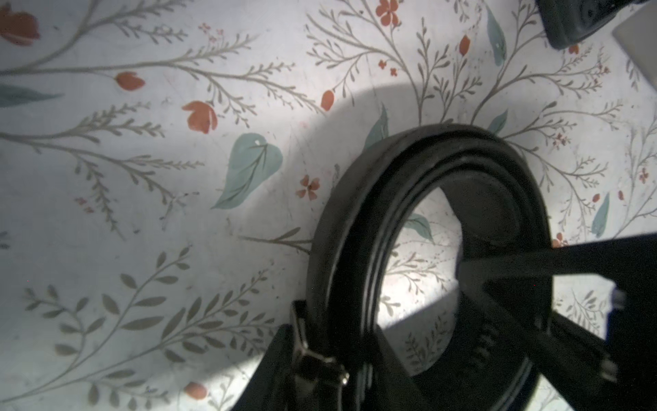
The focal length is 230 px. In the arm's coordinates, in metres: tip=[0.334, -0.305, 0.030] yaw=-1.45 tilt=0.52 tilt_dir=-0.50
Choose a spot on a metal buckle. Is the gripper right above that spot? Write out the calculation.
Metal buckle: at (315, 361)
Spot straight below the gripper: (328, 336)
Error right in the image ≈ -0.010 m
Error up in the image ≈ 0.002 m
Image right, in the arm's axes = (cos(yaw), sin(yaw)) = (cos(-1.45), sin(-1.45)) = (0.121, -0.993)
Image up, in the arm's axes = (-sin(yaw), cos(yaw)) = (0.993, 0.121)
Move = error right × image right + error up × image up = -0.010 × (0.121, -0.993) + 0.002 × (0.993, 0.121) = (0.001, 0.010) m
Target = tip + move = (0.334, -0.305) + (0.001, 0.010) = (0.335, -0.295) m
Distance to move = √(0.001² + 0.010²) = 0.010 m
Lined up (within 0.02 m)? 0.010 < 0.02, so yes
